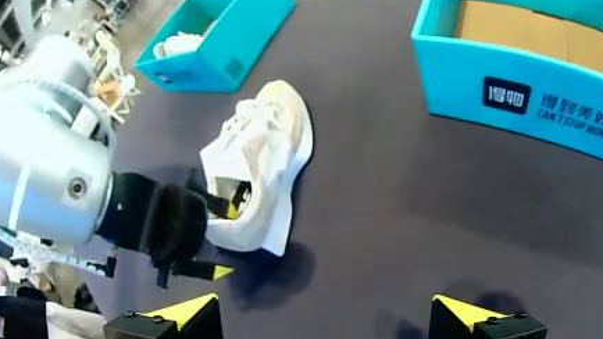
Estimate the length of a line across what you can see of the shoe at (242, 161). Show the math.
Physical size: about 14.6 cm
Edges: (200, 150), (297, 177)
Apparent size = sqrt((297 - 200)^2 + (177 - 150)^2) = 101 px
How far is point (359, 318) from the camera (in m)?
0.33
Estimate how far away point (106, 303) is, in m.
0.56
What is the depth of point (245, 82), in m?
0.58
